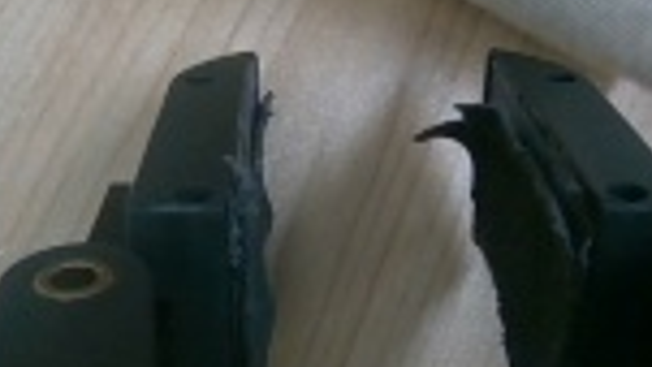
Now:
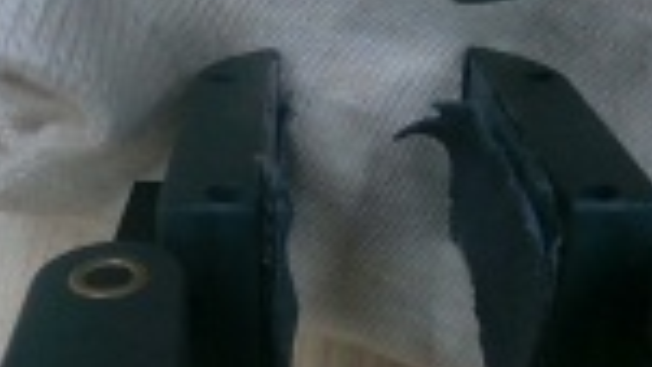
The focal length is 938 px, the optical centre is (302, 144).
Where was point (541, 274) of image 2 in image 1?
on the gripper
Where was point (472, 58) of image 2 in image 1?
on the gripper
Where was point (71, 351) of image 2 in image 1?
on the gripper
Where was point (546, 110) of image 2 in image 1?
on the gripper
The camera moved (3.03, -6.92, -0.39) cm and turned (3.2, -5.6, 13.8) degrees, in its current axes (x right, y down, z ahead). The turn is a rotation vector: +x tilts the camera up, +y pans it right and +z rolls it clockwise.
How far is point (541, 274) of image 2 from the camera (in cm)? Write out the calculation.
Same point in image 1: it moves with the camera, so can't triangulate
Depth ≈ 7.0 cm
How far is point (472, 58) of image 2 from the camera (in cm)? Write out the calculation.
Same point in image 1: it moves with the camera, so can't triangulate
Depth ≈ 8.5 cm
